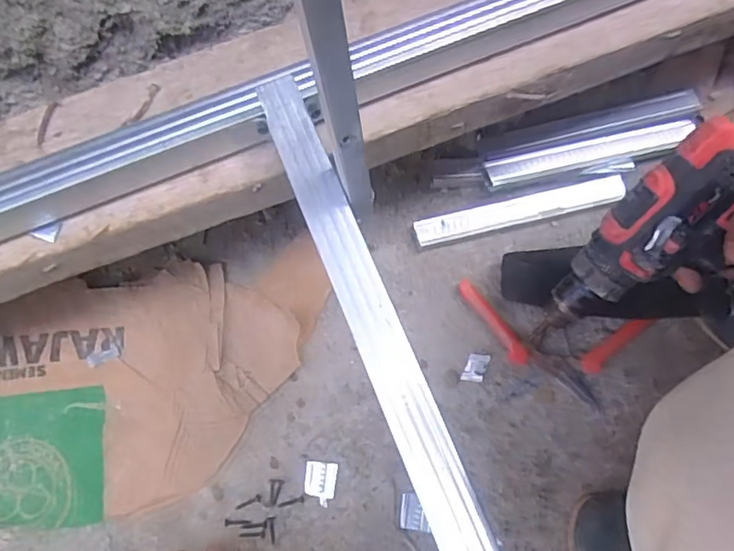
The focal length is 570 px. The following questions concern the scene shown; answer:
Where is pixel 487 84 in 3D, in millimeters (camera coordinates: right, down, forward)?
(89, -141, 424)

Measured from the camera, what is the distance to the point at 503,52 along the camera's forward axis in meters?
0.424

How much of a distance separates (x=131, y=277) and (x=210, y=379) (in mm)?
130

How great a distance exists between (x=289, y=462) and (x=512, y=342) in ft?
0.777

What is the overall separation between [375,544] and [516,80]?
0.402 m

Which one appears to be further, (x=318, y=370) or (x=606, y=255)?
(x=318, y=370)

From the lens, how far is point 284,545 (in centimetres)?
50.3

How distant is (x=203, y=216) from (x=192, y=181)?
2.8cm

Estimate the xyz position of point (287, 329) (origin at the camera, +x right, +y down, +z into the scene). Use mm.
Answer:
(-76, 52, 553)

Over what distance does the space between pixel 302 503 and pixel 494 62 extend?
404 mm

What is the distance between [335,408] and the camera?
0.540m

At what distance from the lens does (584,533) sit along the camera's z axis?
47.7 centimetres

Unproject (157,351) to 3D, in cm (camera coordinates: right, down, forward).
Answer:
(-19.9, 7.2, 54.5)

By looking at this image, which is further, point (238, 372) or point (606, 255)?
point (238, 372)

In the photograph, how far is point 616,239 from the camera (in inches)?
15.96

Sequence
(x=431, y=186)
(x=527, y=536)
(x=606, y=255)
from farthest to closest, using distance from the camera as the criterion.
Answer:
(x=431, y=186) > (x=527, y=536) > (x=606, y=255)

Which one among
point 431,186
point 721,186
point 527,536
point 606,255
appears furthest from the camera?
point 431,186

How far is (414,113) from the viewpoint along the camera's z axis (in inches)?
16.41

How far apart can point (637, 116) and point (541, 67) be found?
0.724 feet

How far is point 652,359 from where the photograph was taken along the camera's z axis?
0.555 metres

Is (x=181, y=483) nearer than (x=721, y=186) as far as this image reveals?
No

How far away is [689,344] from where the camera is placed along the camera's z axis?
1.857 feet

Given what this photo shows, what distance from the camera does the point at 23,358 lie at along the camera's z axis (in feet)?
1.785
